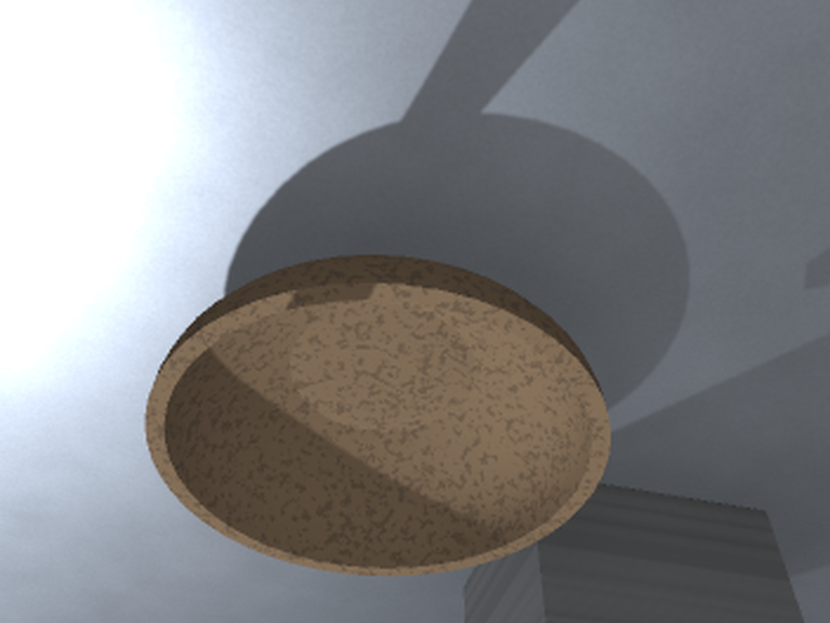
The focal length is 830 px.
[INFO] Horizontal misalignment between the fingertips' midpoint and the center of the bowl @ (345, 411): 0.01 meters
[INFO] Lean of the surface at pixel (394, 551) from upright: 10 degrees
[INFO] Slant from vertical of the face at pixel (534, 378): 55 degrees
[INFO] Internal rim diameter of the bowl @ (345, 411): 0.08 meters
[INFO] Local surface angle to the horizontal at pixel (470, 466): 34 degrees
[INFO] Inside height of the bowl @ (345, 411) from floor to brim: 0.02 meters
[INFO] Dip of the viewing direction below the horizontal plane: 48 degrees
